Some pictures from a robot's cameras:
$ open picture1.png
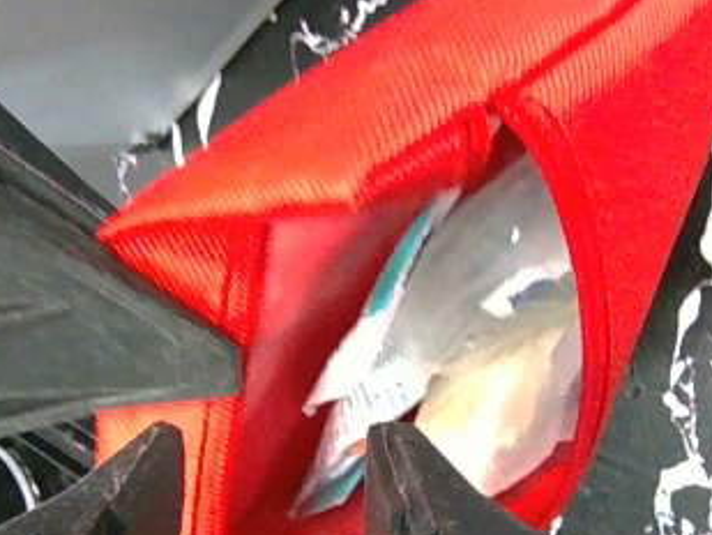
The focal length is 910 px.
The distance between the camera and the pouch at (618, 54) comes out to thirteen centimetres.
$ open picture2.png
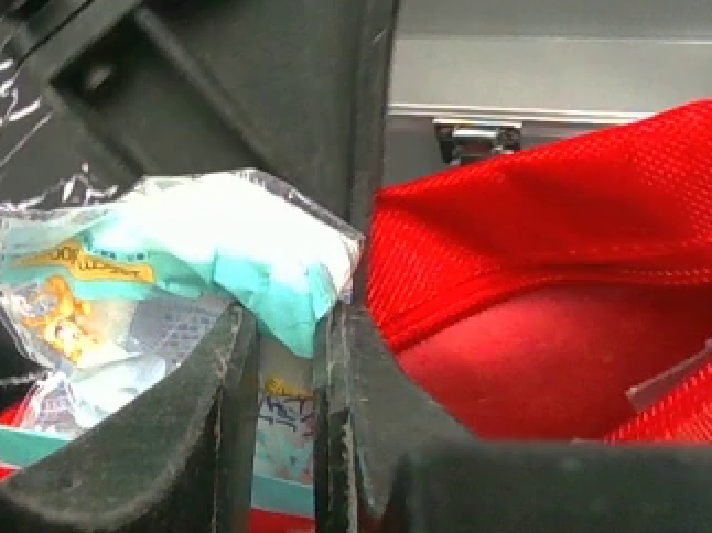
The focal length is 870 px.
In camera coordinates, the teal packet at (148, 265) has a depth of fourteen centimetres.
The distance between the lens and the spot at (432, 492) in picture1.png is ten centimetres.
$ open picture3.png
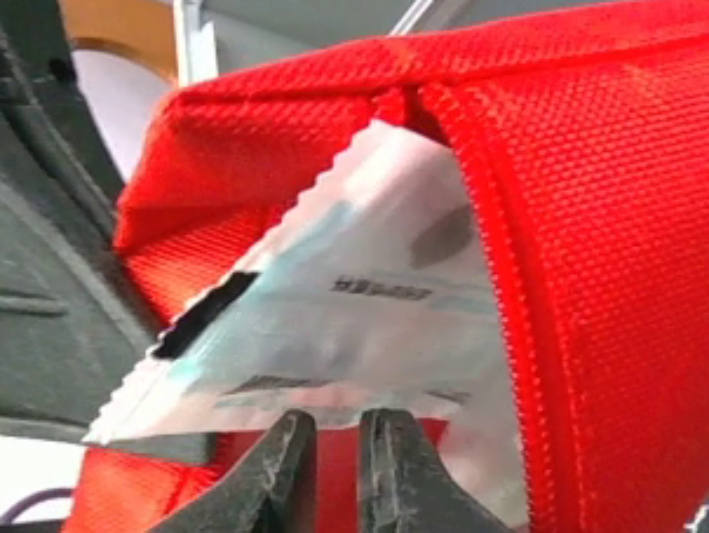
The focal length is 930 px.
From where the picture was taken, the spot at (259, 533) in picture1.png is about twenty centimetres away.
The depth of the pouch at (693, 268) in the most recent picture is eleven centimetres.
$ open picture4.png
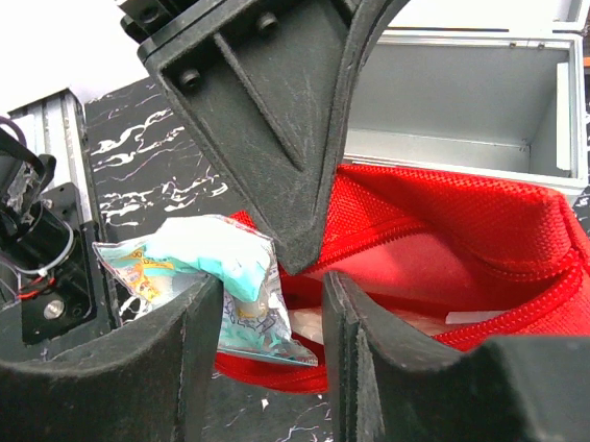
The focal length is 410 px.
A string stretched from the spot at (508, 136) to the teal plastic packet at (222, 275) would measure thirty-seven centimetres.
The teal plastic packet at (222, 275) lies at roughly thirteen centimetres from the camera.
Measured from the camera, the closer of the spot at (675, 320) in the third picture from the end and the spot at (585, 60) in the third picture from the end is the spot at (675, 320) in the third picture from the end.
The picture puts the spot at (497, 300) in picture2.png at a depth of seventeen centimetres.
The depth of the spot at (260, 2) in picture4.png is twelve centimetres.
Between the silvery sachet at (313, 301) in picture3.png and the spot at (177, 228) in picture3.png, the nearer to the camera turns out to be the silvery sachet at (313, 301) in picture3.png.
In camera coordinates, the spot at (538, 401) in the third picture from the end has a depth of eighteen centimetres.
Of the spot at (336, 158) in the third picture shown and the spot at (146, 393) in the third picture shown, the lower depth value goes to the spot at (336, 158) in the third picture shown.
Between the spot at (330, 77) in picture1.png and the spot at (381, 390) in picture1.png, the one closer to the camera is the spot at (330, 77) in picture1.png.
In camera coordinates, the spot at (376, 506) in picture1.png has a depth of twelve centimetres.
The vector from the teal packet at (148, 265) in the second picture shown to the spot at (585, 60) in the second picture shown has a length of thirty-five centimetres.
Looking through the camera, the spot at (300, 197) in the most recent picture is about fourteen centimetres away.
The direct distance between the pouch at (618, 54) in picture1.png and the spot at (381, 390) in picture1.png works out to nine centimetres.
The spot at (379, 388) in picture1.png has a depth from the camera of nineteen centimetres.
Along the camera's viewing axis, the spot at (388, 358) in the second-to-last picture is fourteen centimetres out.
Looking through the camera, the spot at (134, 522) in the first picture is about ten centimetres away.
